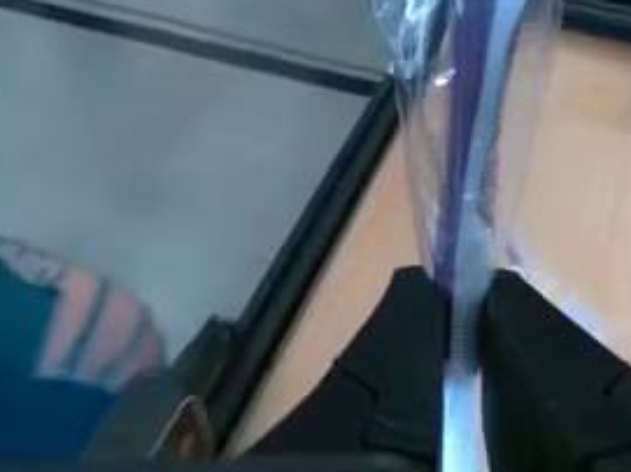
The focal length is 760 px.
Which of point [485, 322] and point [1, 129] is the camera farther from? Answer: point [1, 129]
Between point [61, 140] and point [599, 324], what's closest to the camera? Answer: point [599, 324]
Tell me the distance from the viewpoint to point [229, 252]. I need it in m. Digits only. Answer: 1.51
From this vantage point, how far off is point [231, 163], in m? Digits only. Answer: 1.68
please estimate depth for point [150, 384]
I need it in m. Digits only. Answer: 0.30
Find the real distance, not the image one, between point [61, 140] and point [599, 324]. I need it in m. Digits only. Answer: 1.58
